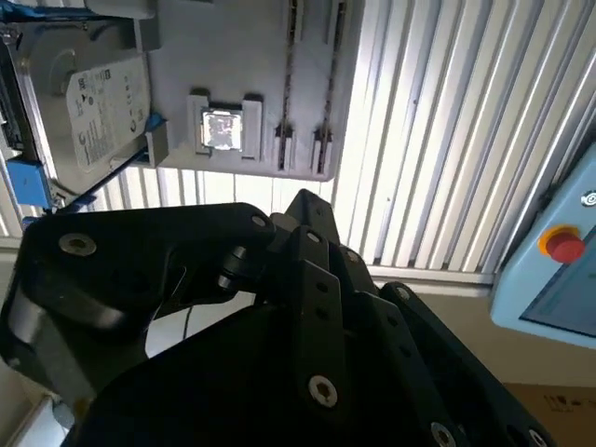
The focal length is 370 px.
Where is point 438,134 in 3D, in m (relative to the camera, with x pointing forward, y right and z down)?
(0.344, 0.132, -0.083)

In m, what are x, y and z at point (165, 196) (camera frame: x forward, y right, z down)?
(0.384, -0.138, -0.028)

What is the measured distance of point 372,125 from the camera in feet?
1.12

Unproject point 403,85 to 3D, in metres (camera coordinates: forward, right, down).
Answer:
(0.322, 0.093, -0.121)

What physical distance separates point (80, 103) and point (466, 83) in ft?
0.99

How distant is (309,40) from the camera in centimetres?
29.8

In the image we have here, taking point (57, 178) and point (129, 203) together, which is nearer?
point (57, 178)

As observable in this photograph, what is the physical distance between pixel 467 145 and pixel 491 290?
0.618ft

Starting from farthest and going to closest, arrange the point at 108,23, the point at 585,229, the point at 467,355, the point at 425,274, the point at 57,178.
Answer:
1. the point at 425,274
2. the point at 585,229
3. the point at 108,23
4. the point at 57,178
5. the point at 467,355

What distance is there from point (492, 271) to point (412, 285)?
9.2cm

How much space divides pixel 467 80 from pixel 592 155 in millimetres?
130

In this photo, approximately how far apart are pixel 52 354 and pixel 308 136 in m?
0.30

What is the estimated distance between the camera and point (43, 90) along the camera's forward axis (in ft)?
0.63

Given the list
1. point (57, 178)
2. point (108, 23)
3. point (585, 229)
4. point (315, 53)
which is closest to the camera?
point (57, 178)

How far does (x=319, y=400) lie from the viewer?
0.06m

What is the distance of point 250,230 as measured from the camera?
106mm

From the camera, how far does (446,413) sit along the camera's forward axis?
2.71 inches

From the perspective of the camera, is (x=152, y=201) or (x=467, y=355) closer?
(x=467, y=355)

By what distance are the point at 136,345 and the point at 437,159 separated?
342 mm

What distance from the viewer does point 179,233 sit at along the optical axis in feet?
0.29

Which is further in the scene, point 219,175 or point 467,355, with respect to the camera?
point 219,175

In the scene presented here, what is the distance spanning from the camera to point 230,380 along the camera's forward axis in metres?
0.07

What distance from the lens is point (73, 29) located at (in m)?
0.21
